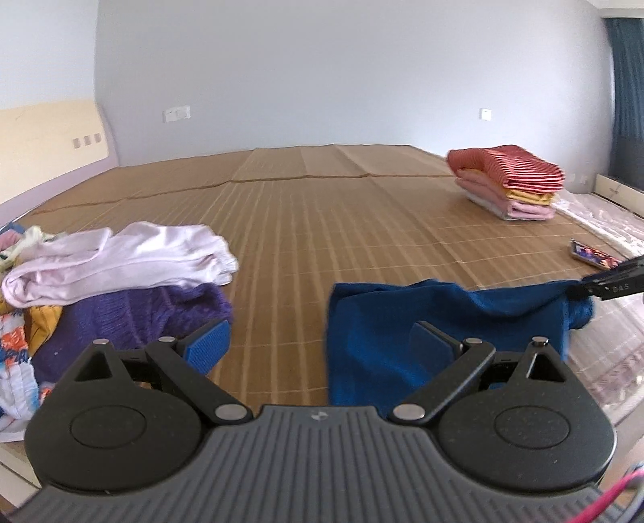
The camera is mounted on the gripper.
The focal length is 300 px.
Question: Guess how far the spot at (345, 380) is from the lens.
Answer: roughly 10.3 in

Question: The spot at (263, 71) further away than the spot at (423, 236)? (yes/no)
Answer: yes

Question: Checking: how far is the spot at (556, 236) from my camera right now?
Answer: roughly 20.5 in

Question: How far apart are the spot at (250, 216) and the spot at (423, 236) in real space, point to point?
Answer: roughly 14.1 in

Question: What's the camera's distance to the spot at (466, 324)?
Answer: roughly 11.8 in

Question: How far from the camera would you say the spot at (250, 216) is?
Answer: roughly 25.1 in

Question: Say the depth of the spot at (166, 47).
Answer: roughly 54.7 in

